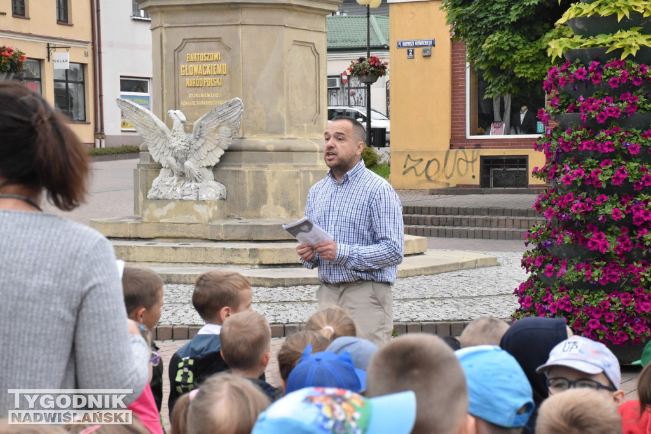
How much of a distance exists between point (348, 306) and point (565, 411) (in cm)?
254

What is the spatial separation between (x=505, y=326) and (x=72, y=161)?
2118 millimetres

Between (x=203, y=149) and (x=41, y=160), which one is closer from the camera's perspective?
(x=41, y=160)

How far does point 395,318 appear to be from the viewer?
310 inches

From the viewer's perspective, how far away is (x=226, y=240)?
417 inches

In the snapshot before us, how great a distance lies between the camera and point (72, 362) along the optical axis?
2.37m

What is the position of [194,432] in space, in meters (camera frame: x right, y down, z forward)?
(-0.36, 0.60, 2.57)

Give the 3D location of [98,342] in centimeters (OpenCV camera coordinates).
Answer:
(-56, 31, 230)

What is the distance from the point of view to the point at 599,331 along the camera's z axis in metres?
6.44

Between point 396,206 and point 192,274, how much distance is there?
5014 millimetres

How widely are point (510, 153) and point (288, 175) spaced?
12.2 metres

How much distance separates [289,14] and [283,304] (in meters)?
4.08

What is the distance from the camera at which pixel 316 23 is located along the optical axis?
11500 millimetres

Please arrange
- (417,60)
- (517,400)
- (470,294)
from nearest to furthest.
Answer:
(517,400), (470,294), (417,60)

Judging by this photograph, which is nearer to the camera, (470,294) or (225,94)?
(470,294)

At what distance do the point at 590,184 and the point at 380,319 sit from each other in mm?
2233

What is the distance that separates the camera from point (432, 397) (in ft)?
7.41

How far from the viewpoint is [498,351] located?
291cm

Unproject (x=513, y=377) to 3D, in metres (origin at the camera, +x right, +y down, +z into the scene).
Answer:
(0.58, 0.49, 2.83)

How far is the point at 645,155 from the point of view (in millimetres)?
6469

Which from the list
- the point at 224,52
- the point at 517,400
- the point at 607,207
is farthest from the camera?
the point at 224,52

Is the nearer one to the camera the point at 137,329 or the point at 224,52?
the point at 137,329

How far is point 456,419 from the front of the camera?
226 centimetres
